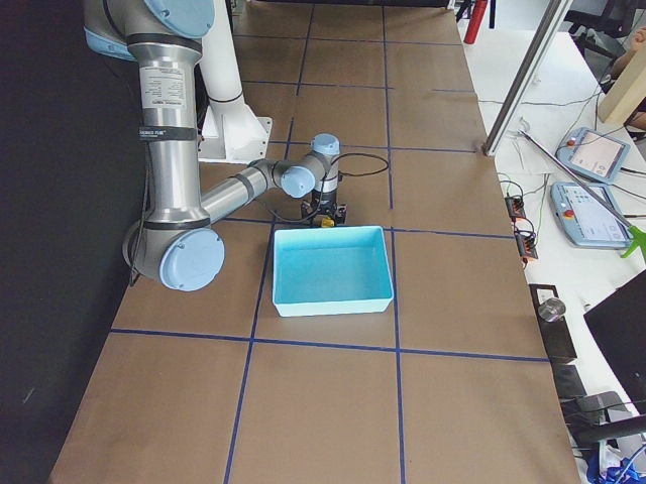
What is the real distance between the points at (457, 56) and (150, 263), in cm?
181.4
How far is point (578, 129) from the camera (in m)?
1.659
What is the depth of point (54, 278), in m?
0.937
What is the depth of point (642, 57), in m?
1.502
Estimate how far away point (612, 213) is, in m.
1.342
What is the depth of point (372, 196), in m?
1.327
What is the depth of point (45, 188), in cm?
86.5
